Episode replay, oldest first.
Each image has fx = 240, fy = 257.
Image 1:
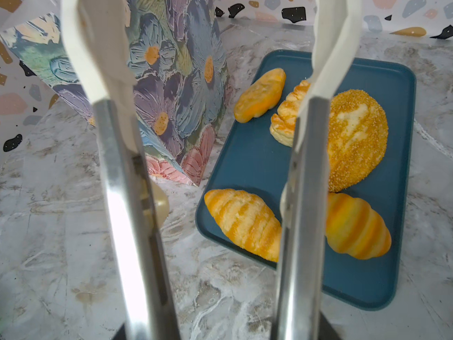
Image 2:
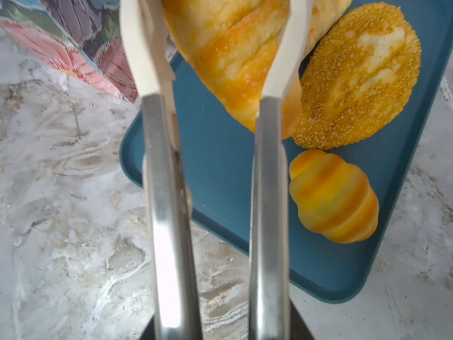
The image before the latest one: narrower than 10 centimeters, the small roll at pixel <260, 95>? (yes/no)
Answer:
Yes.
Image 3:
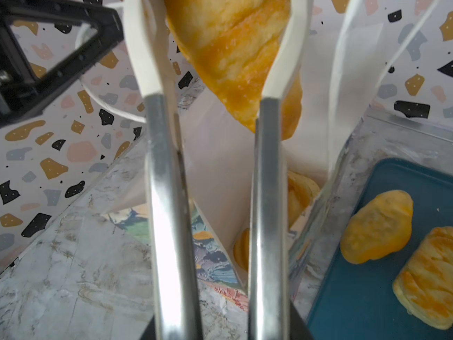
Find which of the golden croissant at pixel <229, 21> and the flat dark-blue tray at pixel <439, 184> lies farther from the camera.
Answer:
It would be the flat dark-blue tray.
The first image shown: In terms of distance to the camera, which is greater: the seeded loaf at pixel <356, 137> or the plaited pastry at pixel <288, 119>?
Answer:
The plaited pastry is further away.
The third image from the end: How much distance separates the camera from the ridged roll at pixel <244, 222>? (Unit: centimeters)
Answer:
30.1 centimeters or so.
